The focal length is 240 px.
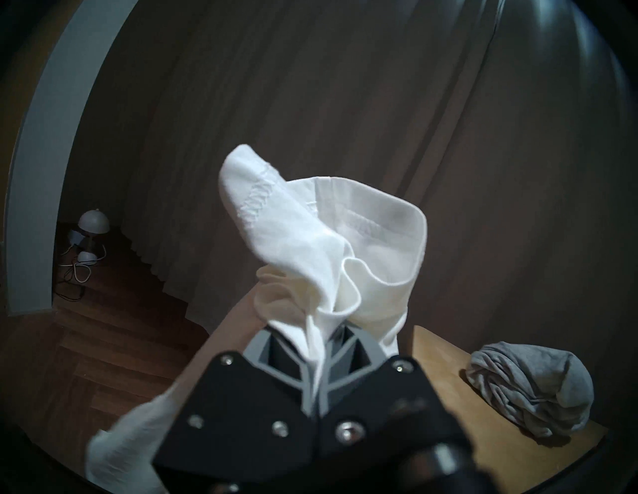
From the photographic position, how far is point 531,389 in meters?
0.184

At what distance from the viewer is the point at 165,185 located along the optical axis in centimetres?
140.9

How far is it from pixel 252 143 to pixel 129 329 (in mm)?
1019

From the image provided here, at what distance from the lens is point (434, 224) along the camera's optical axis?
808 millimetres

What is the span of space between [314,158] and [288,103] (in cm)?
30.3

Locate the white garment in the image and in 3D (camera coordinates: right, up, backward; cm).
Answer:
(321,248), at (0.3, -0.1, -10.5)

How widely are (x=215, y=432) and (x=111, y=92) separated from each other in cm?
200.6

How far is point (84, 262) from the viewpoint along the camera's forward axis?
115.7 cm

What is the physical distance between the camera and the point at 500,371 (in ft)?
0.685

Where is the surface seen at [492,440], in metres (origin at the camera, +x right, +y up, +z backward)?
(0.142, -0.156, -0.152)

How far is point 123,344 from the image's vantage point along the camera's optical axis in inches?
34.54

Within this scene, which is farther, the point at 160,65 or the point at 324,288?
the point at 160,65

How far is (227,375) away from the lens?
0.227 ft

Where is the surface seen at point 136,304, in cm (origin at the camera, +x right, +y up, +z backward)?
(-90.9, -29.7, -113.1)

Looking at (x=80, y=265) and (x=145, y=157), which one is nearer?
(x=80, y=265)

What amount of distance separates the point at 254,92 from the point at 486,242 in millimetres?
1212

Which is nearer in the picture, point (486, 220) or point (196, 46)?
point (486, 220)

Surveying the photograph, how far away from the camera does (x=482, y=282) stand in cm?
76.1
